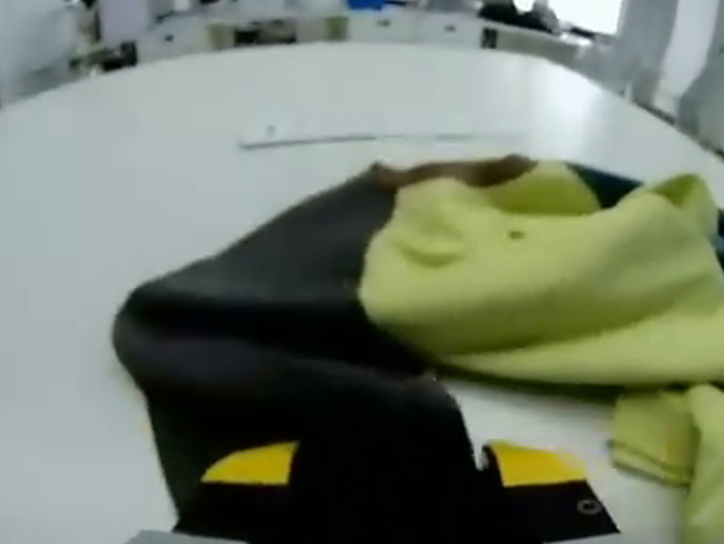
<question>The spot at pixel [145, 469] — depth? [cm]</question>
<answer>That's 12.3 cm.</answer>
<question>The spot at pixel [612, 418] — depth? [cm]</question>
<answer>That's 13.8 cm.</answer>
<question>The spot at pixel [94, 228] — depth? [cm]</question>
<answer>That's 24.2 cm.</answer>
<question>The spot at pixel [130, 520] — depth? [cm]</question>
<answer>That's 10.6 cm.</answer>
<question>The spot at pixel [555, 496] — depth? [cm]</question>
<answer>That's 7.3 cm.</answer>
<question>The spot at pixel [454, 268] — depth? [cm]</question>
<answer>That's 16.4 cm.</answer>
